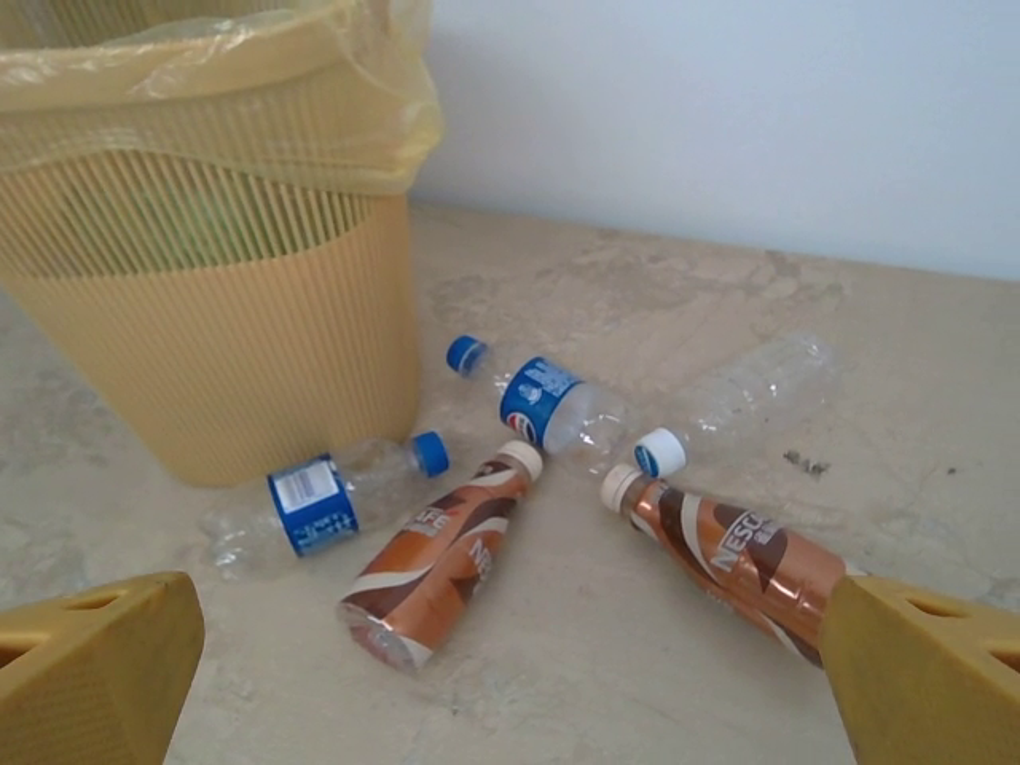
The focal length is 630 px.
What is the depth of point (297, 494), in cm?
38.1
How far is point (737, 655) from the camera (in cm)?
36.1
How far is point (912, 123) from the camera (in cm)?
52.9
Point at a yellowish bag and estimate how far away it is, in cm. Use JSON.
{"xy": [241, 96], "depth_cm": 24.3}
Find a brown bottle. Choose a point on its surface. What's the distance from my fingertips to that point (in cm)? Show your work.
Where the fingertips would meet: pixel (510, 605), depth ≈ 9.4 cm
Brown bottle: pixel (439, 564), depth ≈ 34.4 cm
Forward = object depth - fingertip depth = 34.4 - 9.4 = 25.0 cm
Right of the fingertips ≈ -3.8 cm
Down from the fingertips ≈ 6.8 cm
Straight-line distance = √(forward² + right² + down²) = √(25.0² + (-3.8)² + 6.8²) = 26.2 cm
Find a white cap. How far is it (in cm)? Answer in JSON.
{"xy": [660, 453], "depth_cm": 41.0}
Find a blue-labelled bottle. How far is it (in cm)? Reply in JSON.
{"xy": [321, 502], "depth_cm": 38.2}
